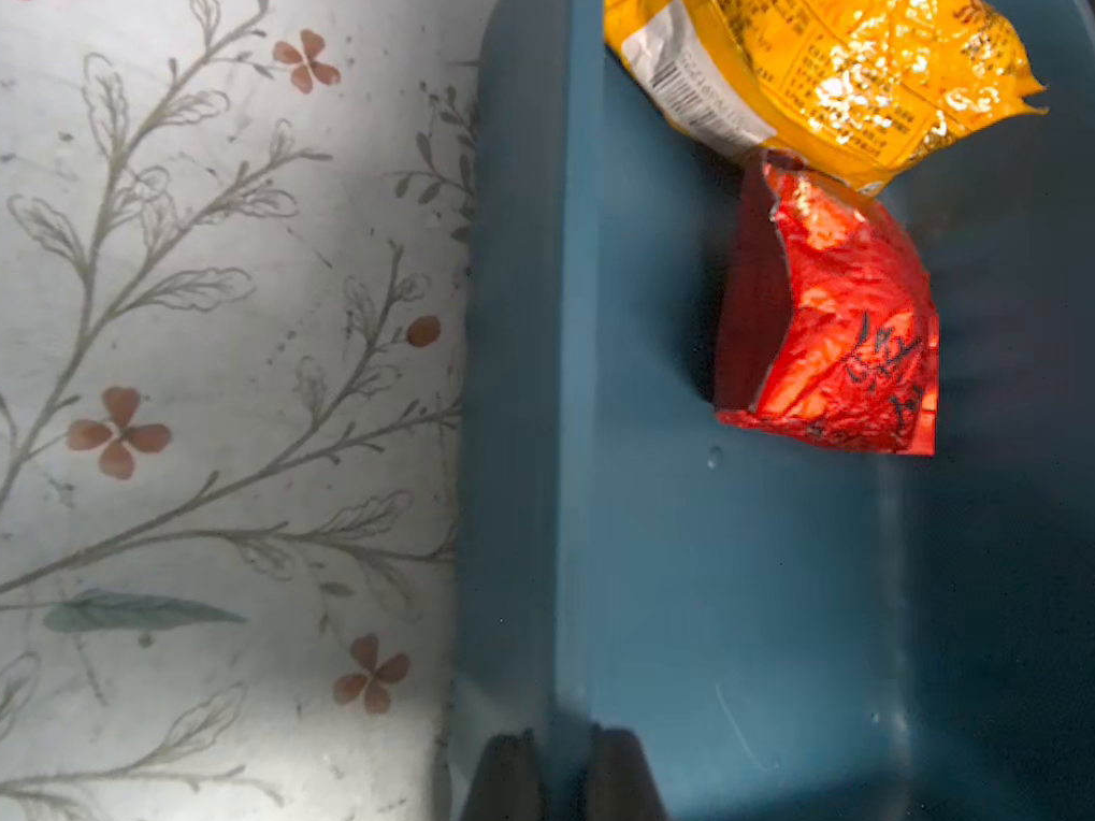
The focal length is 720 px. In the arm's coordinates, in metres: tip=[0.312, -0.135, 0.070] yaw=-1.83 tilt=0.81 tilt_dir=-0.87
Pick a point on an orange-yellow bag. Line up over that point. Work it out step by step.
Orange-yellow bag: at (817, 6)
Spot straight below the gripper: (409, 679)
Error right in the picture ≈ 0.068 m
Error up in the picture ≈ 0.129 m
Picture right, in the arm's axes = (cos(yaw), sin(yaw)) = (cos(-1.83), sin(-1.83)) = (-0.256, -0.967)
Picture up, in the arm's axes = (-sin(yaw), cos(yaw)) = (0.967, -0.256)
Move = error right * picture right + error up * picture up = 0.068 * (-0.256, -0.967) + 0.129 * (0.967, -0.256) = (0.107, -0.099) m
Goal = tip + move = (0.312, -0.135) + (0.107, -0.099) = (0.419, -0.234) m
Length of the move = sqrt(0.107^2 + (-0.099)^2) = 0.146 m
Lined up before the move (within 0.02 m)? 0.146 >= 0.02, so no
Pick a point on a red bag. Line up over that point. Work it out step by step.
Red bag: at (837, 340)
Spot straight below the gripper: (409, 679)
Error right in the picture ≈ 0.083 m
Error up in the picture ≈ 0.064 m
Picture right, in the arm's axes = (cos(yaw), sin(yaw)) = (cos(-1.83), sin(-1.83)) = (-0.256, -0.967)
Picture up, in the arm's axes = (-sin(yaw), cos(yaw)) = (0.967, -0.256)
Move = error right * picture right + error up * picture up = 0.083 * (-0.256, -0.967) + 0.064 * (0.967, -0.256) = (0.041, -0.097) m
Goal = tip + move = (0.312, -0.135) + (0.041, -0.097) = (0.353, -0.232) m
Length of the move = sqrt(0.041^2 + (-0.097)^2) = 0.105 m
Lined up before the move (within 0.02 m)? 0.105 >= 0.02, so no
